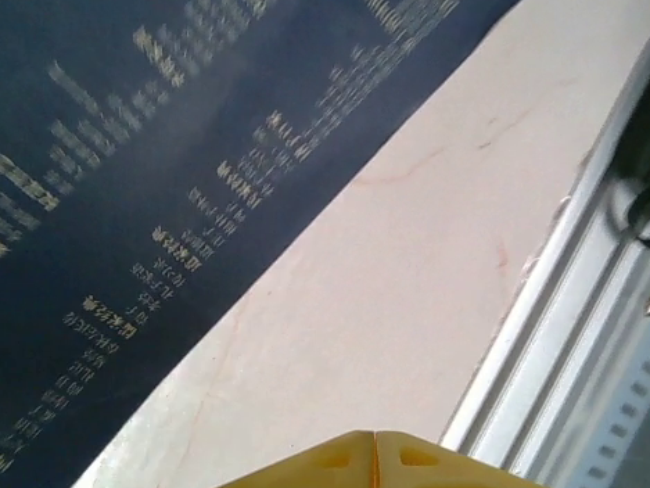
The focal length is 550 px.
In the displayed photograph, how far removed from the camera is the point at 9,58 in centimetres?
9.1

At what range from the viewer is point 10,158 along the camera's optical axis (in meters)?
0.094

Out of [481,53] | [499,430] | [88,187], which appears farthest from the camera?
[499,430]

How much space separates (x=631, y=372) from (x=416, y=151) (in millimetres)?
170

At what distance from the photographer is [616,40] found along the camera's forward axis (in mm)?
174

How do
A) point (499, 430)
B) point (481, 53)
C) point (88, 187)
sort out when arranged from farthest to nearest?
point (499, 430) > point (481, 53) > point (88, 187)

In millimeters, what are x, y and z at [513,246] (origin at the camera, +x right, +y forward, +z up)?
(62, 174, -1)

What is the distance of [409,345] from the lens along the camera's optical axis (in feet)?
0.530

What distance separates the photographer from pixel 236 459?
14.1 cm

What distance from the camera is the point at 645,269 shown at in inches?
8.67

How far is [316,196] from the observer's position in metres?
0.129

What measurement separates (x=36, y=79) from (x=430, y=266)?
107 millimetres

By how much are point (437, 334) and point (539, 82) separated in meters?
0.083

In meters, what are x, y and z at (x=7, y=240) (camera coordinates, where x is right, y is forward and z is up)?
(-0.054, 0.097, 0.001)

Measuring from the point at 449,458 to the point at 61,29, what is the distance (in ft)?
0.300

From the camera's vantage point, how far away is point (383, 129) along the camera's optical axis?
0.438 ft

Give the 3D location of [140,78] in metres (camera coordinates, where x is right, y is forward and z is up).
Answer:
(-0.033, 0.102, 0.030)

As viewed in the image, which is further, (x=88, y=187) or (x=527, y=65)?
(x=527, y=65)

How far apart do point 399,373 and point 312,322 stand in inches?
1.49

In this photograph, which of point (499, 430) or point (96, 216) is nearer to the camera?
point (96, 216)

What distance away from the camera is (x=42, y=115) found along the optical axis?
0.095 m

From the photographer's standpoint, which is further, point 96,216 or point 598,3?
point 598,3

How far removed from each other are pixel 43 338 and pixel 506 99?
0.431 ft
